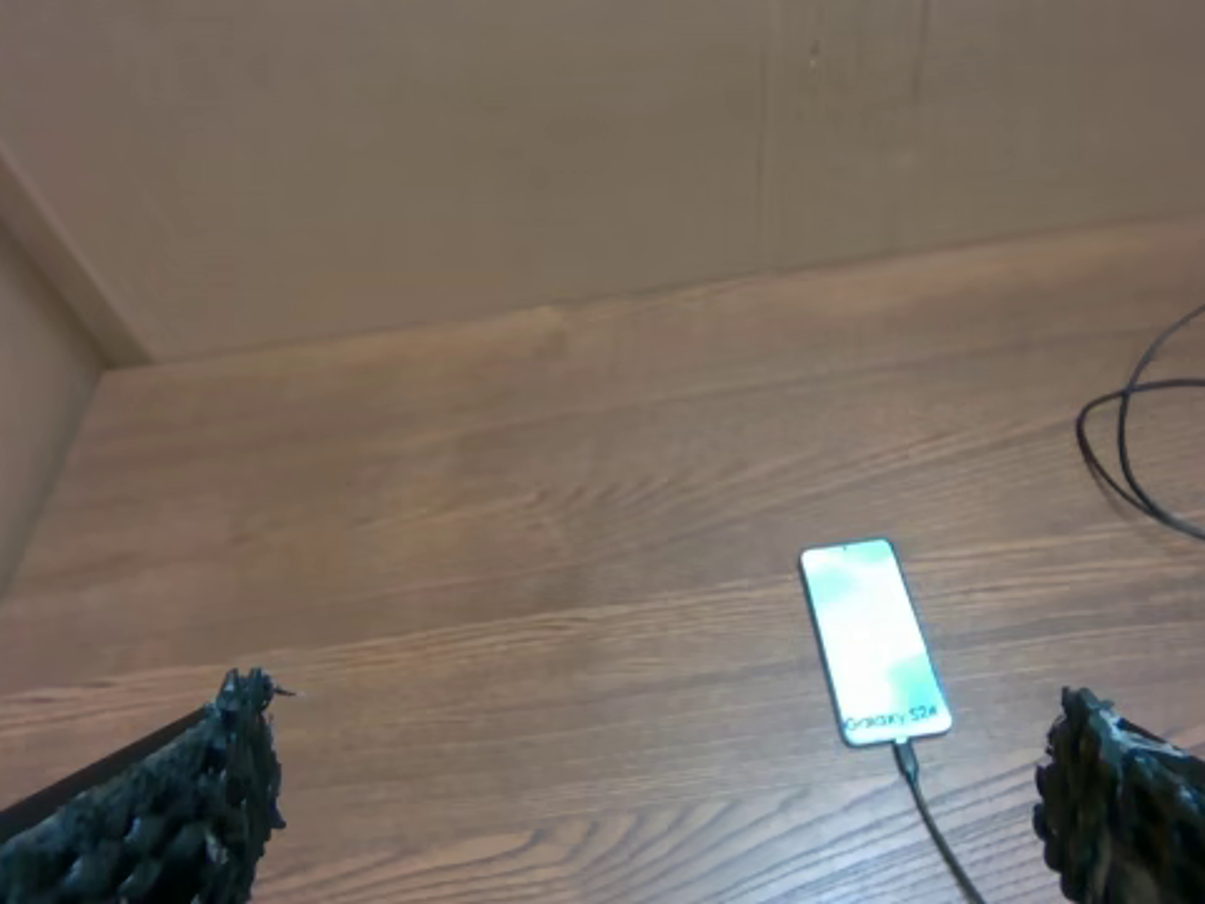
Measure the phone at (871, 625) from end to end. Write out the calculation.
Real size ~ 15.8 cm
Edge pixels: (851, 543), (900, 740)
Apparent size = sqrt((900 - 851)**2 + (740 - 543)**2) = 203 px
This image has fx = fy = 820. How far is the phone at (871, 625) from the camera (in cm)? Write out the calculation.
Distance from the camera = focal length * real size / apparent size = 820 * 15.8 / 203 = 63.8 cm
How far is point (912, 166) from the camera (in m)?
0.83
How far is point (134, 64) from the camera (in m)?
0.66
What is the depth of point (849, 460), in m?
0.72
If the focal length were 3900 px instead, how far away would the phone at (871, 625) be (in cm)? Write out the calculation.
Distance from the camera = focal length * real size / apparent size = 3900 * 15.8 / 203 = 303.5 cm
